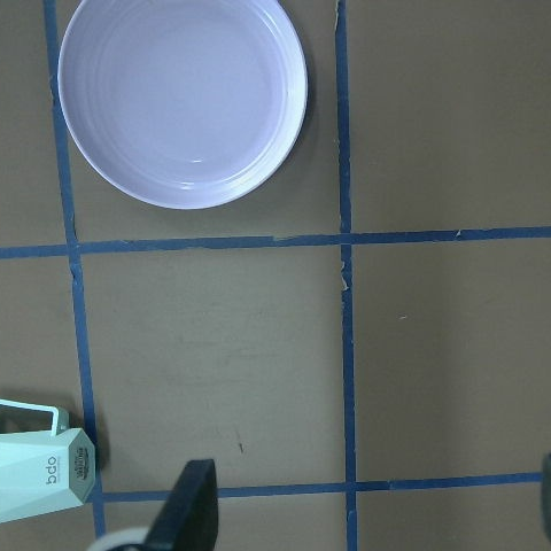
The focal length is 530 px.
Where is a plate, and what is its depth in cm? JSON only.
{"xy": [183, 92], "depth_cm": 45.3}
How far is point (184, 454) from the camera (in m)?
0.505
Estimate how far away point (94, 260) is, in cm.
47.4
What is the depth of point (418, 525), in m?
0.523
